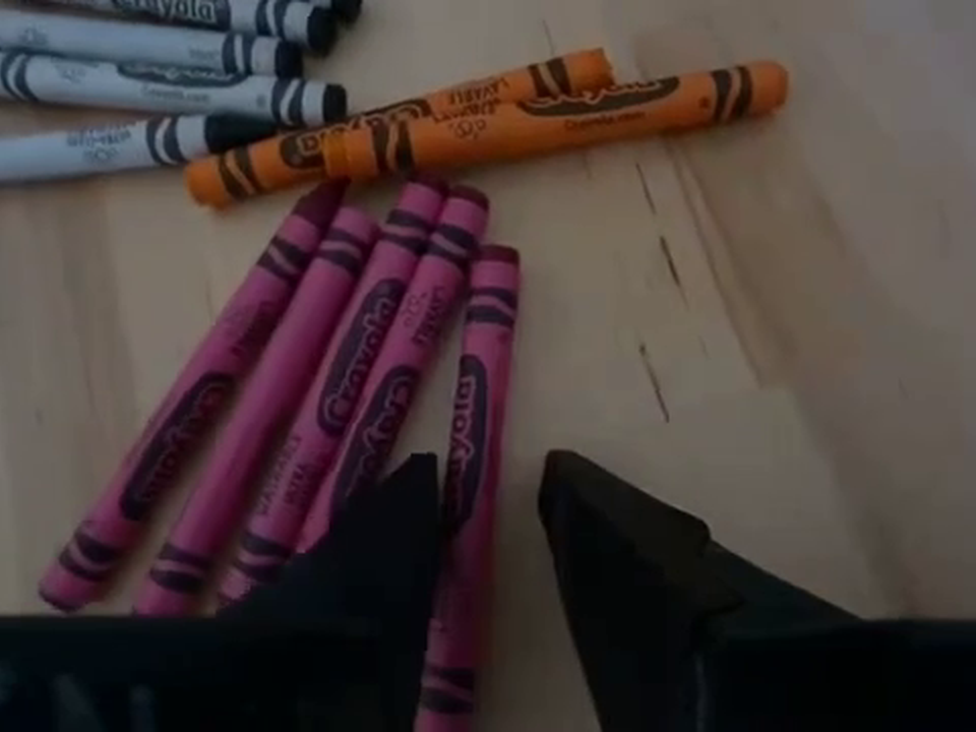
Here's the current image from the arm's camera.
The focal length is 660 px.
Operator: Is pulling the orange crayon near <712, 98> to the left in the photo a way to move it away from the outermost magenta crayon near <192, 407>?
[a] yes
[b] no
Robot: [b] no
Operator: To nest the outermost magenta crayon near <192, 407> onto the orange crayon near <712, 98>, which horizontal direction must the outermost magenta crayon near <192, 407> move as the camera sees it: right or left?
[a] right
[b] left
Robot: [a] right
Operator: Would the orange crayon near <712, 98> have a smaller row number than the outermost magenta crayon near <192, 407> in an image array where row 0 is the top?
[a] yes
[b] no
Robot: [a] yes
